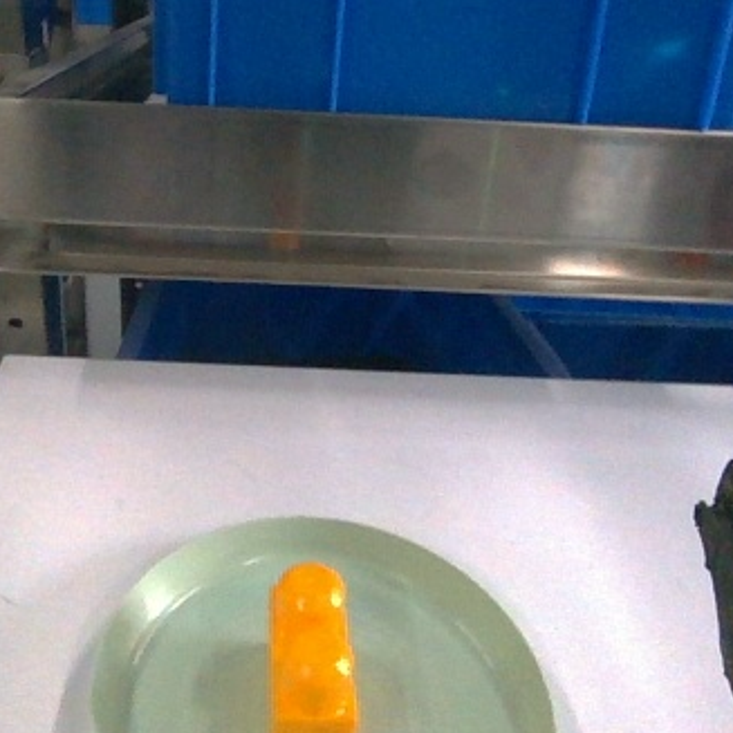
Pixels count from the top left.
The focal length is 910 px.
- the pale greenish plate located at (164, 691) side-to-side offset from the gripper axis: 0.041 meters to the left.
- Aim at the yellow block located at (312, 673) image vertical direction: Down.
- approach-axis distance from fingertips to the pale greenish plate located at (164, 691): 0.160 meters.
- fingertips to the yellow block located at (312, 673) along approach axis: 0.132 meters.
